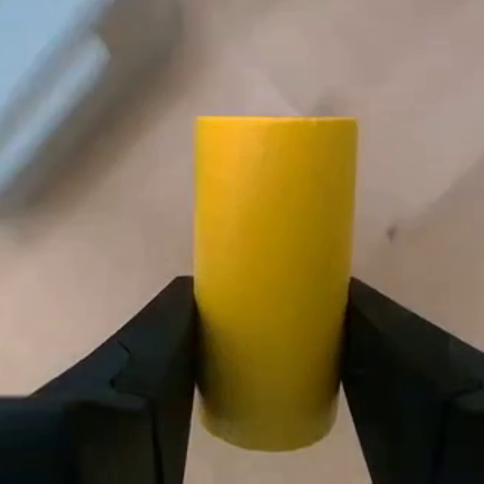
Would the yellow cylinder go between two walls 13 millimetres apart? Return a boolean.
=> False
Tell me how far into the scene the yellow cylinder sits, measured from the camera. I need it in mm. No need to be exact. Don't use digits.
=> Seventy-seven millimetres.
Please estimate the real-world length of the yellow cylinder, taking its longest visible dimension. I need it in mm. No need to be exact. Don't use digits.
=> Fifty-eight millimetres.
